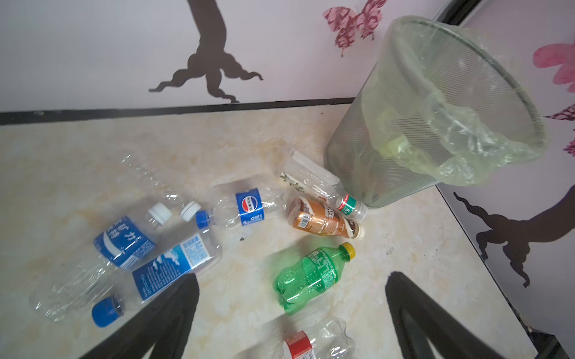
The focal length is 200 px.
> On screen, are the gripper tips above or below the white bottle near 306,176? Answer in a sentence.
In the image, the gripper tips are below the white bottle near 306,176.
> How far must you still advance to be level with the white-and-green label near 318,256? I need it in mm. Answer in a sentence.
Measured along the approach axis, the fingertips are short of the white-and-green label near 318,256 by 188 millimetres.
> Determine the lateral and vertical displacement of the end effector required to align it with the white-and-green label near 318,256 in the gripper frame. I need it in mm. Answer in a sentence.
Aligning the claw with the white-and-green label near 318,256 in gripper coordinates takes 52 millimetres to the right and 193 millimetres down.
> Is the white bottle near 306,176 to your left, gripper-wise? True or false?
false
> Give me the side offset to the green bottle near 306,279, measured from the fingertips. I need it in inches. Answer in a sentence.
Lining my fingers up with the green bottle near 306,279 takes a sideways move of 1.1 inches to the right.
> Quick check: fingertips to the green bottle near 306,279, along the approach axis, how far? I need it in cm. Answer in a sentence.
Projected onto the approach axis, the distance from the fingertips to the green bottle near 306,279 comes to 15.4 centimetres.
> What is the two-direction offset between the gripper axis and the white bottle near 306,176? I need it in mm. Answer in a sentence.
Aligning the claw with the white bottle near 306,176 in the end effector's frame takes 38 millimetres to the right and 110 millimetres down.
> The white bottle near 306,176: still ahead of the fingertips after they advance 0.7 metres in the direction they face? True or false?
false
